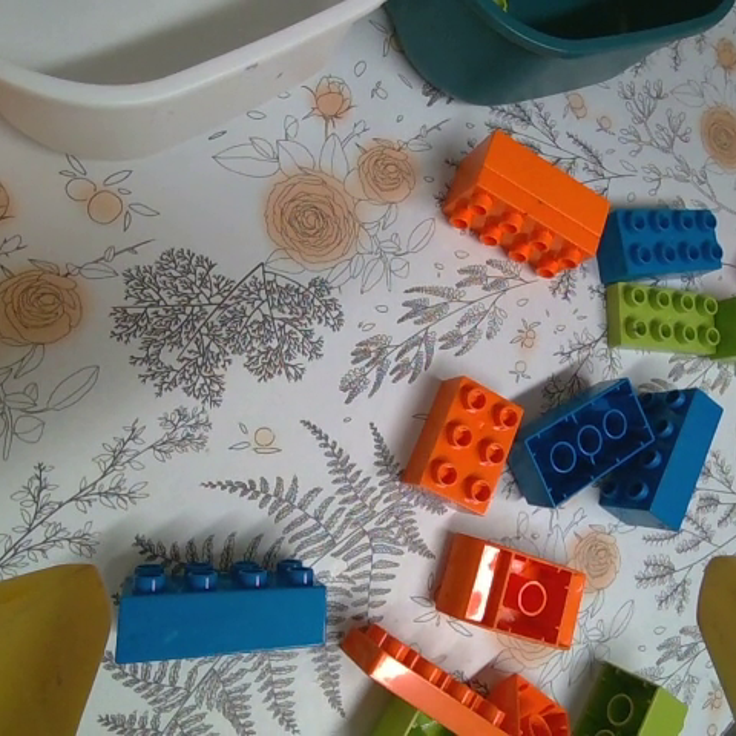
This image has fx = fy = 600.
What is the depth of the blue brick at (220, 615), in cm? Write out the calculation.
Real span ~ 2.8 cm
Edges: (219, 570), (222, 655)
Apparent span = sqrt((222 - 219)**2 + (655 - 570)**2) = 85 px
Distance = focal length * real span / apparent span = 600 * 2.8 / 85 = 19.8 cm
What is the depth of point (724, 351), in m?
0.305
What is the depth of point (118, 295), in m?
0.215
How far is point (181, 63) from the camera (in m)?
0.231
